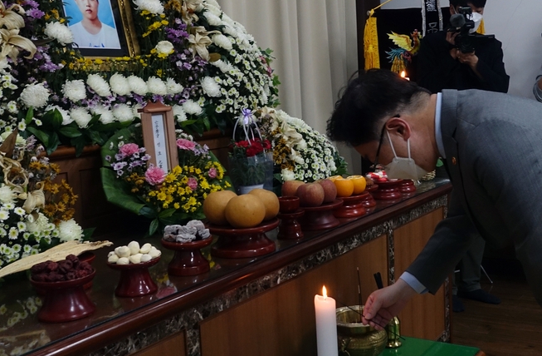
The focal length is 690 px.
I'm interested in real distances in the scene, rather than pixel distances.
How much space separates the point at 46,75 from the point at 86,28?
0.23 meters

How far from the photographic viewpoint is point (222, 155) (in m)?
2.17

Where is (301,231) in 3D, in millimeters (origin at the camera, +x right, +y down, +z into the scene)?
(75, 131, 1689)

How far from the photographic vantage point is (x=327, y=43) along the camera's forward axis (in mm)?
3676

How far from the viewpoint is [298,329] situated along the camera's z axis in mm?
1615

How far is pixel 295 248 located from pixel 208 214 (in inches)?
8.3

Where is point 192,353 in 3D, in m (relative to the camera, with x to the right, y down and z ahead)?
(-0.15, 0.33, 1.29)

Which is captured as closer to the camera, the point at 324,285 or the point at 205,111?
the point at 324,285

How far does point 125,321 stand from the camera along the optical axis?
112cm

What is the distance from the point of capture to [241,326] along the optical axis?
1.41m

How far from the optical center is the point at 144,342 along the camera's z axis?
1.19 metres

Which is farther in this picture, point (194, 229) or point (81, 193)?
point (81, 193)

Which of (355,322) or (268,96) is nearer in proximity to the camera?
(355,322)

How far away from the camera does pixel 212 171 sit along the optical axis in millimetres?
1859

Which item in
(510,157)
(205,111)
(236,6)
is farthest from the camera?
(236,6)

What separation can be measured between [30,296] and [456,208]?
3.23ft

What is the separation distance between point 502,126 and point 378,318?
0.60m

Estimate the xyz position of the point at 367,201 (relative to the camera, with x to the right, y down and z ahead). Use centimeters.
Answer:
(28, 7, 201)

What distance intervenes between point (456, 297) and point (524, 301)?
350 mm

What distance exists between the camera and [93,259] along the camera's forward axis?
4.68 ft

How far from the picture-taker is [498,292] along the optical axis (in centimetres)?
374

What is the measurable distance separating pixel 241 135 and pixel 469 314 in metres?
1.83

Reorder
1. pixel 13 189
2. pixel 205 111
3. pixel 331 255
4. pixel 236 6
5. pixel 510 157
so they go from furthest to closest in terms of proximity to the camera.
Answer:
pixel 236 6 > pixel 205 111 > pixel 331 255 > pixel 13 189 > pixel 510 157
